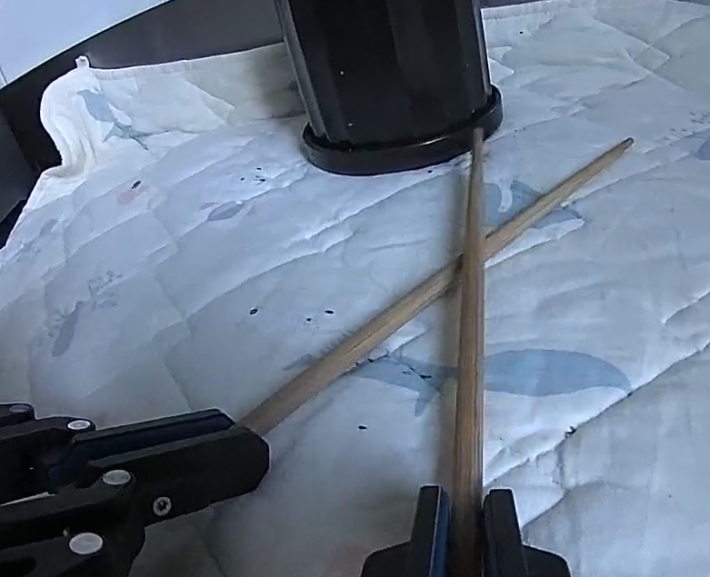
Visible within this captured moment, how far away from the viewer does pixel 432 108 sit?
0.265 m

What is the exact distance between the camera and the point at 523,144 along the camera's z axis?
26.7 cm

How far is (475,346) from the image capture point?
15.9cm

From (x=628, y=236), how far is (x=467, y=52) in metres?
0.130

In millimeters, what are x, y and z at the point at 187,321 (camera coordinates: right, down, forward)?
(-70, 12, 225)

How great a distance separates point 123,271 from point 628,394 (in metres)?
0.249

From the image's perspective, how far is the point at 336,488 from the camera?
0.466 feet

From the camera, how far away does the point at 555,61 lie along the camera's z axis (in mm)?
326

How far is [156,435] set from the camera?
14.7 centimetres

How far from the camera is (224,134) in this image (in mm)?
400

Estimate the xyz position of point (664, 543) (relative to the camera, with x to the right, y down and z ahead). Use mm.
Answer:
(68, 57, 101)

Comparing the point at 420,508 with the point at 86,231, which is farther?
the point at 86,231

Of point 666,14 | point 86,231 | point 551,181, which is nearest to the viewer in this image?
point 551,181

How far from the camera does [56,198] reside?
16.84 inches

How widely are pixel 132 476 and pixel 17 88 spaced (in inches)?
19.33

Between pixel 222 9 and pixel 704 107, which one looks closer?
pixel 704 107

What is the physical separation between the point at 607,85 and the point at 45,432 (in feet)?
1.104
